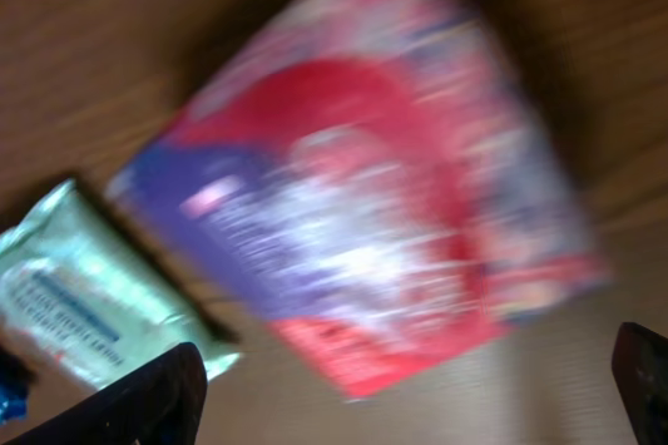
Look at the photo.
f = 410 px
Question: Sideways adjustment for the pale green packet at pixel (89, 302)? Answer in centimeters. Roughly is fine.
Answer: 16 centimeters left.

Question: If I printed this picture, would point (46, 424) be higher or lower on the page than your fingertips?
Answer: Lower.

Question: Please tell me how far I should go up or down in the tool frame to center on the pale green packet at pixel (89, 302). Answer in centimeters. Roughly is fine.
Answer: 5 centimeters down.

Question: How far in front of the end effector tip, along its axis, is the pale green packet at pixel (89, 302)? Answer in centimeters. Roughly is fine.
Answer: 9 centimeters.

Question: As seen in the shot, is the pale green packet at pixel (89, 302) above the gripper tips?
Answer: Yes.

